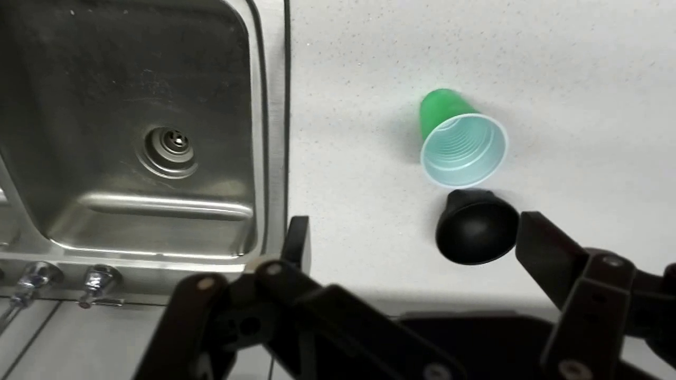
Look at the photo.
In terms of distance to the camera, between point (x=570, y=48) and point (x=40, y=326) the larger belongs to point (x=40, y=326).
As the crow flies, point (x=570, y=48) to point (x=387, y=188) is 11.1 inches.
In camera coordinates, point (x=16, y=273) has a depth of 27.0 inches.
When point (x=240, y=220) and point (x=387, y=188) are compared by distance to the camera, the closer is point (x=387, y=188).
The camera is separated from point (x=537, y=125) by 20.2 inches.
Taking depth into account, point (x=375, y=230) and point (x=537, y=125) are 10.8 inches apart.
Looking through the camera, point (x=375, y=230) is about 24.2 inches away.
